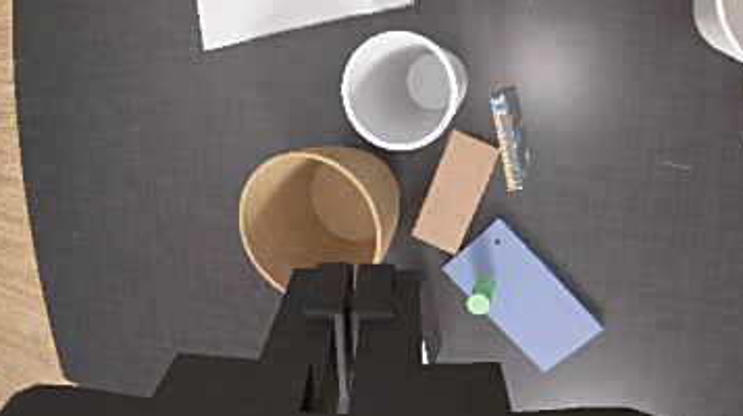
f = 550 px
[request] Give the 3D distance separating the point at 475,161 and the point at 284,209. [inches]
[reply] 5.9
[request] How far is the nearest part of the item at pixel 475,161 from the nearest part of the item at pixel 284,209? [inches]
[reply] 0.5
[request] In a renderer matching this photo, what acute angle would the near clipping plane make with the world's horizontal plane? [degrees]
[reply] 25
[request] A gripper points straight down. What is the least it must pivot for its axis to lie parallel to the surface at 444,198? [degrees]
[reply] 90
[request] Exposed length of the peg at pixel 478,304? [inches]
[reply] 1.4
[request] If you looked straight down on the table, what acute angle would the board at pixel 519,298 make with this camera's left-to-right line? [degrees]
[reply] 43
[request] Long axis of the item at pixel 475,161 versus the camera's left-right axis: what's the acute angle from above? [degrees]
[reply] 70
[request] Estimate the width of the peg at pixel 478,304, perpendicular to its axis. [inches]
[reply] 0.6
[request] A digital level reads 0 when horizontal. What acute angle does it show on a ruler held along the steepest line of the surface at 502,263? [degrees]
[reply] 0
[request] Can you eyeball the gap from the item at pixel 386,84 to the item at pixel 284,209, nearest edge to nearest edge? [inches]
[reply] 1.1
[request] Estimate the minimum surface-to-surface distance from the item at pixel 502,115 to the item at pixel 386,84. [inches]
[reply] 0.7
